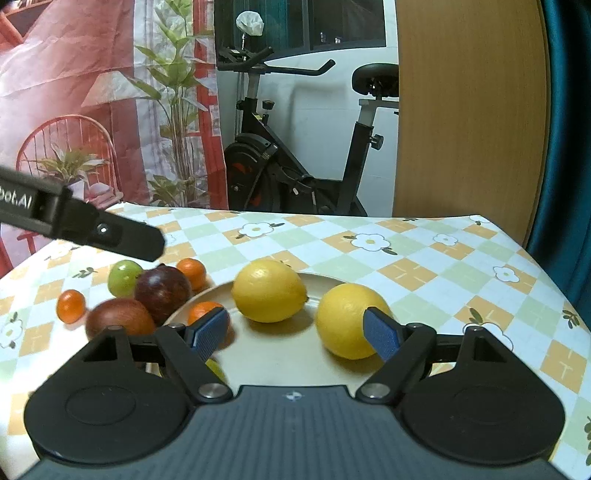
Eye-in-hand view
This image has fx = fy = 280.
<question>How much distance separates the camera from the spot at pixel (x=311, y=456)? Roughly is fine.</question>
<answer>I'd estimate 37 mm.</answer>
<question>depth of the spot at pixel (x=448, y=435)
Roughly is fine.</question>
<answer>The spot at pixel (x=448, y=435) sits about 37 mm away.</answer>
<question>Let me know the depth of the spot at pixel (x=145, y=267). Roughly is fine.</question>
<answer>Looks like 348 mm.</answer>
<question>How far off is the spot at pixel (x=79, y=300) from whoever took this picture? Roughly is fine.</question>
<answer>That's 241 mm.</answer>
